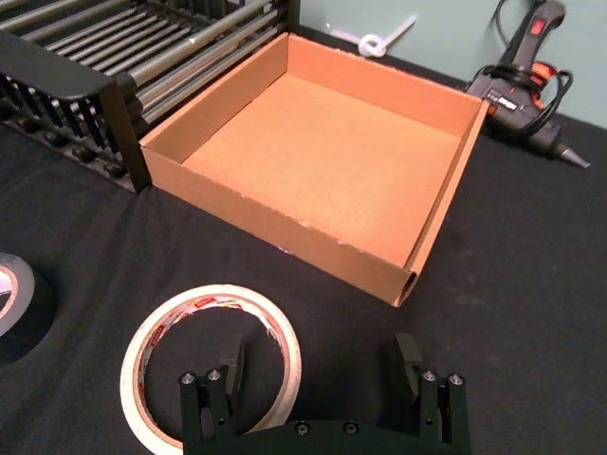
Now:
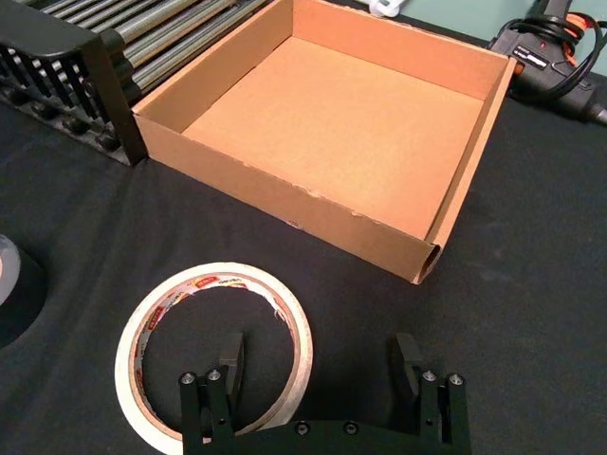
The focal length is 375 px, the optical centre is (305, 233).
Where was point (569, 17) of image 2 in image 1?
[535, 66]
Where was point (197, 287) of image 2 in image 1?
[196, 307]
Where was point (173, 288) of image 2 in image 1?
[174, 308]
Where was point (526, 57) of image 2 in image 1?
[498, 100]
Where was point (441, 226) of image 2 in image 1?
[418, 254]
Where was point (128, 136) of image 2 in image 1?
[135, 167]
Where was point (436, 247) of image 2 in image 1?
[413, 274]
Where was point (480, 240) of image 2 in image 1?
[455, 266]
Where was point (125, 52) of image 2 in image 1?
[137, 93]
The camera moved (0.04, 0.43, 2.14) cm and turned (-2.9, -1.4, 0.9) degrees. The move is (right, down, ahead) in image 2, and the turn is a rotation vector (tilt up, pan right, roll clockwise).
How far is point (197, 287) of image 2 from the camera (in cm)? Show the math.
Match in image 1: (196, 307)
Lens distortion: small
With the camera's turn undone = (196, 307) rotated by (2.9, 1.4, -0.9) degrees = (208, 289)
Parallax in x = 208 − 197 = 11 px
Pixels from centre = 208 − 305 = -97 px
Depth = (focal length × move right − pixels from centre × move ahead) ÷ parallax = (375 × 0.04 − (-97) × 2.14) ÷ 11 = (15 − (-207.58)) ÷ 11 = 222.58 ÷ 11 = 20.2 cm
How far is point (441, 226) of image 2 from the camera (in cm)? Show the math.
Match in image 1: (418, 254)
Lens distortion: small
With the camera's turn undone = (418, 254) rotated by (2.9, 1.4, -0.9) degrees = (428, 233)
Parallax in x = 428 − 441 = -13 px
Pixels from centre = 428 − 305 = 123 px
Depth = (focal length × move right − pixels from centre × move ahead) ÷ parallax = (375 × 0.04 − 123 × 2.14) ÷ (-13) = (15 − 263.22) ÷ (-13) = -248.22 ÷ (-13) = 19.1 cm
